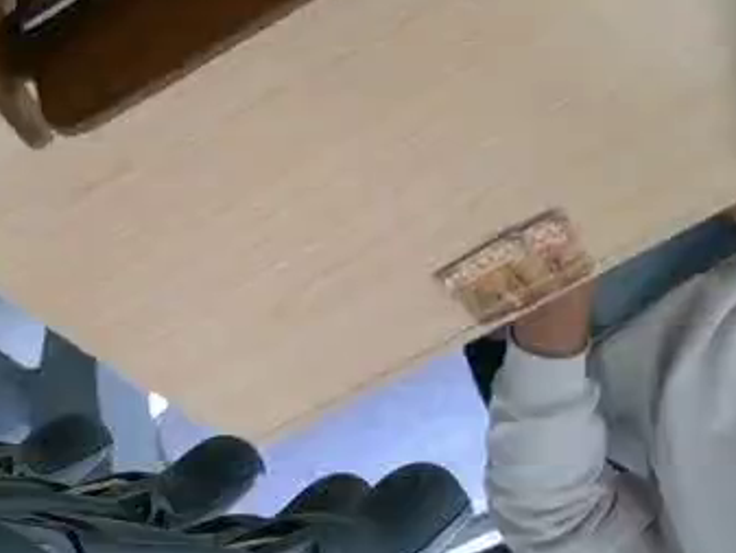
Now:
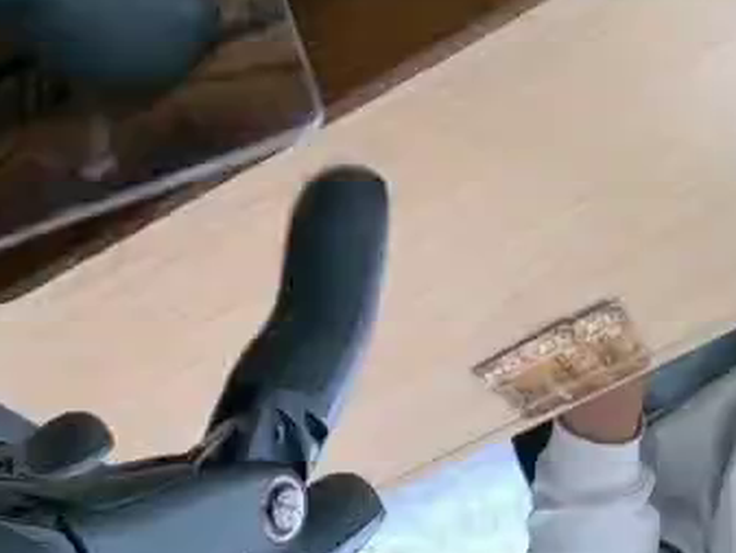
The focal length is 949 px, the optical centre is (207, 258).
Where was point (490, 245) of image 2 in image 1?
[449, 156]
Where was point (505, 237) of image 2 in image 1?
[463, 147]
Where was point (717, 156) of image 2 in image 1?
[646, 73]
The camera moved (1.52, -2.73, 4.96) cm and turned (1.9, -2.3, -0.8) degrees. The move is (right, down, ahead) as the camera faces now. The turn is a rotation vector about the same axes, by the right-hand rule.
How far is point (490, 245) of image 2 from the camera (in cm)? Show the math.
Match in image 1: (449, 156)
Lens distortion: small
With the camera's turn undone = (449, 156) rotated by (-1.9, 2.3, 0.8) degrees = (490, 190)
Parallax in y = 190 - 245 = -55 px
Pixels from centre = 190 - 258 = -68 px
Depth = (focal length × move down - pixels from centre × move ahead) / parallax = (949 × (-2.73) - (-68) × 4.96) / (-55) = (-2590.77 - (-337.28)) / (-55) = -2253.49 / (-55) = 41.0 cm
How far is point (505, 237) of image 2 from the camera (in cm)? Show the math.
Match in image 1: (463, 147)
Lens distortion: small
With the camera's turn undone = (463, 147) rotated by (-1.9, 2.3, 0.8) degrees = (505, 182)
Parallax in y = 182 - 237 = -55 px
Pixels from centre = 182 - 258 = -76 px
Depth = (focal length × move down - pixels from centre × move ahead) / parallax = (949 × (-2.73) - (-76) × 4.96) / (-55) = (-2590.77 - (-376.96)) / (-55) = -2213.81 / (-55) = 40.3 cm
